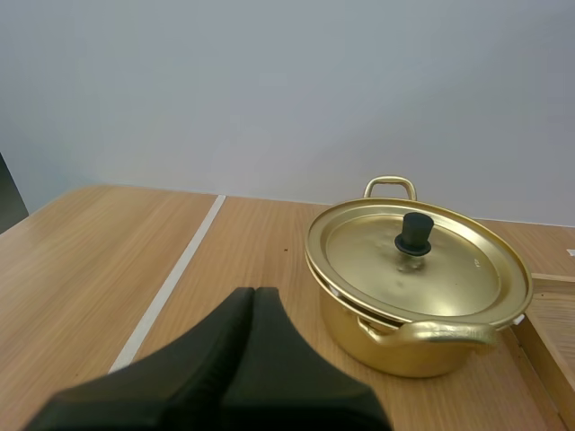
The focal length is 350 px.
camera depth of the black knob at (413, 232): 26.2 cm
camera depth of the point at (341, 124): 43.2 cm
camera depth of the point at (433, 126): 41.9 cm
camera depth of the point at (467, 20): 35.7 cm
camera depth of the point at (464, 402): 24.5 cm
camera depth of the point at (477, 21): 35.6 cm
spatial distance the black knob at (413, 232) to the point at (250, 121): 26.7 cm
